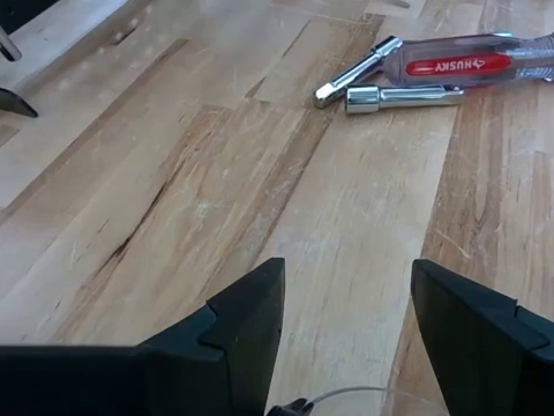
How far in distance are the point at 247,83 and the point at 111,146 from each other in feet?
0.313

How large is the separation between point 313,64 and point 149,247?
0.165 metres

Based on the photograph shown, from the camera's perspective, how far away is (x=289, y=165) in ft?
0.683

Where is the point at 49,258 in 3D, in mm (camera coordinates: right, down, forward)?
(-113, 25, 197)

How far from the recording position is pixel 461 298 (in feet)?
0.240

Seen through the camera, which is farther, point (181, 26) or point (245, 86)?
point (181, 26)

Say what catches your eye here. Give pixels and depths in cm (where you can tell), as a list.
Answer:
- clear red-cored screwdriver (484, 60)
- chrome socket (404, 98): 21.3 cm

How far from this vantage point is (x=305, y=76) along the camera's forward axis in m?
0.253

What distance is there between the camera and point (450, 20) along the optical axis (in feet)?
0.883

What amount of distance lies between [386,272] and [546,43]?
17.0cm

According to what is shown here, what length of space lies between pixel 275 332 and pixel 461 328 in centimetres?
4.4

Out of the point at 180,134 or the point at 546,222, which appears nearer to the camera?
the point at 546,222

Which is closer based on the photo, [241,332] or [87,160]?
[241,332]

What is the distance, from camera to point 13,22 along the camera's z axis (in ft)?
0.995

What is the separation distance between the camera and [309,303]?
0.160 metres

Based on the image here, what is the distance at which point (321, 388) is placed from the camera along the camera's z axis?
0.458 feet

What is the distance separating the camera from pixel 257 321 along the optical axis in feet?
0.251

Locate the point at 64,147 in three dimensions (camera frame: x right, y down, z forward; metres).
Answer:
(-0.132, -0.038, 0.246)
